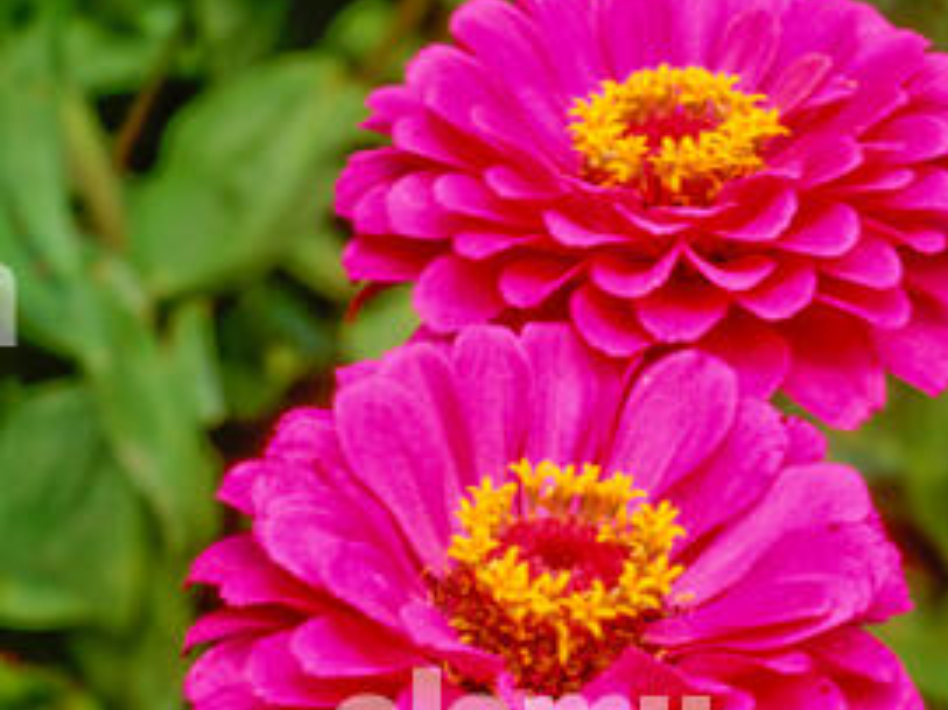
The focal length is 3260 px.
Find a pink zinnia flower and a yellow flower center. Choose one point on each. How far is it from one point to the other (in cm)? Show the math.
Pink zinnia flower: at (554, 599), depth ~ 44.9 cm
Yellow flower center: at (557, 571), depth ~ 45.7 cm
Gap across the image ~ 0.4 cm
Depth gap = 45.7 - 44.9 = 0.8 cm
Straight-line distance = sqrt(gap across the image**2 + depth gap**2) = sqrt(0.4**2 + 0.8**2) = 0.9 cm
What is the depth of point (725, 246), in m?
0.455
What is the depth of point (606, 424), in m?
0.464
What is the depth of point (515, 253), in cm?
45.6
